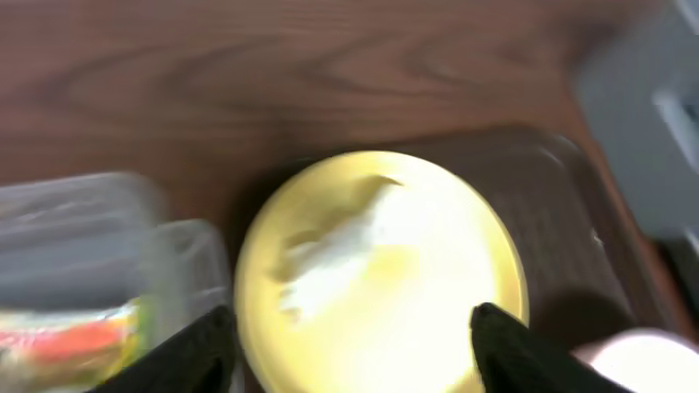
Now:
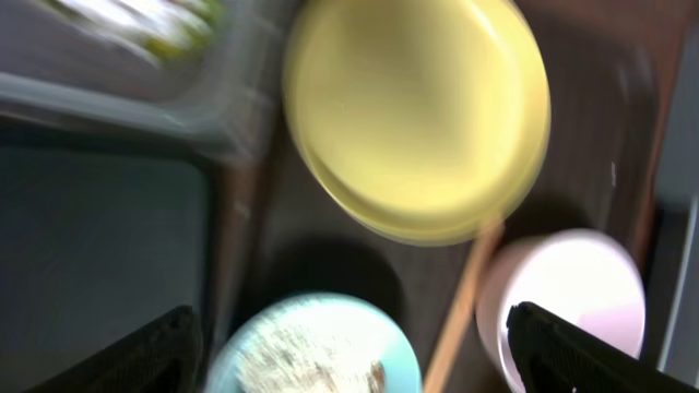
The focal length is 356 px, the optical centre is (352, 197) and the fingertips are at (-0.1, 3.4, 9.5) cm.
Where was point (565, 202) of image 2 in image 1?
[570, 292]
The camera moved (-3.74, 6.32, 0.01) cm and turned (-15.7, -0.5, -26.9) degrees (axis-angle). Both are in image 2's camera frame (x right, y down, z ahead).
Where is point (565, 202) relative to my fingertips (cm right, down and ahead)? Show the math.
In image 1: (570, 292)
Lens distortion: small
Without the rotation = (570, 292) rotated by (15.7, 0.5, 26.9) degrees = (518, 278)
Shift in y = 278 - 202 = 76 px
Pixels from centre = 278 - 197 = 81 px
Depth = (focal length × move down - pixels from centre × move ahead) / shift = (356 × 6.32 - 81 × 0.01) / 76 = (2249.92 - 0.81) / 76 = 2249.11 / 76 = 29.6 cm
Right of the camera ≈ 17.9 cm
Down from the camera ≈ 0.4 cm
From the fingertips = (right, down, depth) - fingertips = (17.9, 0.4, 29.6) - (-0.1, 3.4, 9.5) = (18.0, -3.0, 20.1) cm
Would the fingertips close on that exact spot? no
